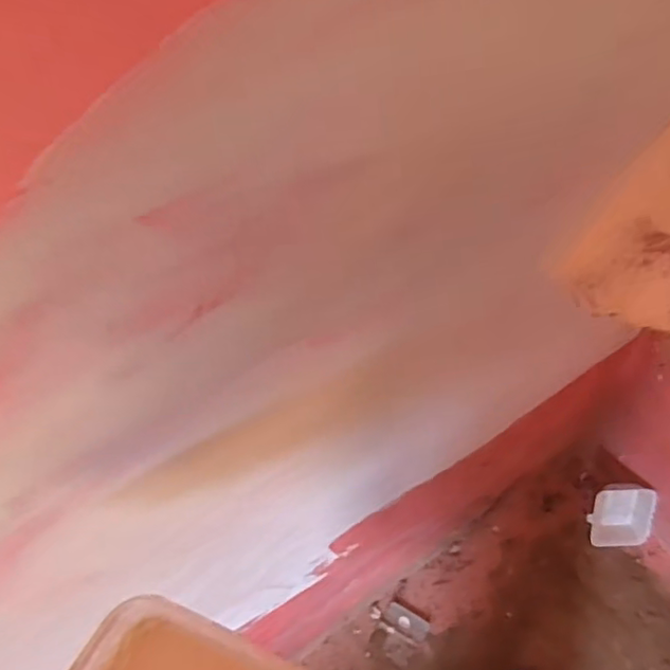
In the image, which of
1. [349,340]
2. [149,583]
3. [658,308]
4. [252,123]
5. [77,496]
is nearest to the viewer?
[252,123]

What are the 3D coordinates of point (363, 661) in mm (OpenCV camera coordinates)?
(63, 761, 1436)

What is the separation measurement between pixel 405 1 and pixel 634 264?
0.165 m

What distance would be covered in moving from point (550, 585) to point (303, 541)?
909mm

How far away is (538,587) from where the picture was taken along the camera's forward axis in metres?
1.454

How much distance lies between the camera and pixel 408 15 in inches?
12.51

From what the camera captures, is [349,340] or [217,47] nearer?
[217,47]

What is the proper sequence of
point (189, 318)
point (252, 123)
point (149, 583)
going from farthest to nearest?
point (149, 583), point (189, 318), point (252, 123)

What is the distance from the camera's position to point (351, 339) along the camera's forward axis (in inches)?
19.25

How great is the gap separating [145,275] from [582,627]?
143.9cm

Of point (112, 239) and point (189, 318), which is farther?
point (189, 318)

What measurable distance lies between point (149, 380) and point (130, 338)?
4.3cm

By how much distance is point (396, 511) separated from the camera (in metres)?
1.167

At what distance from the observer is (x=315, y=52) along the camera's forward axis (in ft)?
0.955

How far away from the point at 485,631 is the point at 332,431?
1.094 m

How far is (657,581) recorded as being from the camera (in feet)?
4.570

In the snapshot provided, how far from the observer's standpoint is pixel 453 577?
4.892 ft

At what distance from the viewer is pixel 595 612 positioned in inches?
55.43

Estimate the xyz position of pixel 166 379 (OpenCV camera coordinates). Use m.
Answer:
(-0.096, 0.029, 0.401)

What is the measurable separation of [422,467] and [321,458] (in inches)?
11.60

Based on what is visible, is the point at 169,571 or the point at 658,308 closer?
the point at 658,308

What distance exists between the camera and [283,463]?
588mm

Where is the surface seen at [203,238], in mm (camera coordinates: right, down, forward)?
(-60, -43, 333)
